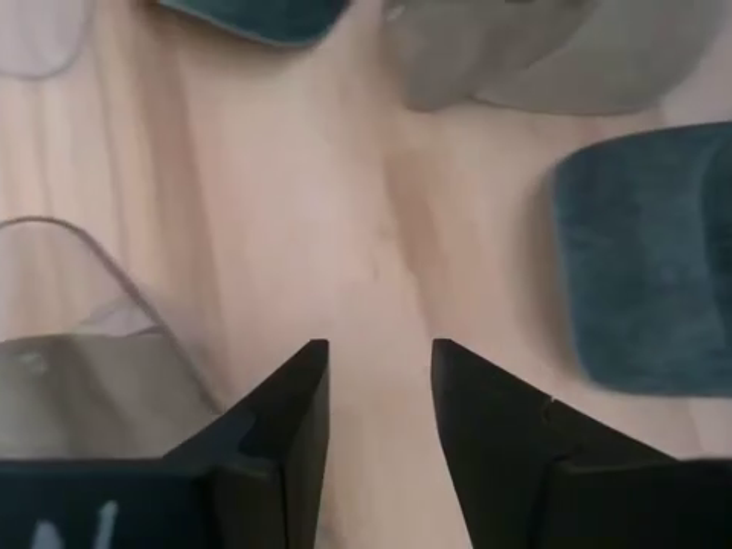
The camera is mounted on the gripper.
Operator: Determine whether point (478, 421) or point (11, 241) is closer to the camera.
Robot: Point (478, 421)
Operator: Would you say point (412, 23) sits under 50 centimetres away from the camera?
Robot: Yep
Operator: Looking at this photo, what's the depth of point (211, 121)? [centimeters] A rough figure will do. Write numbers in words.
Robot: Thirty centimetres
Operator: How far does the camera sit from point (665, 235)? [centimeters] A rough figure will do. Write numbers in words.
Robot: Twenty-seven centimetres
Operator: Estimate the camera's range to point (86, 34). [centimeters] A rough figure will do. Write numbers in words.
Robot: Thirty centimetres
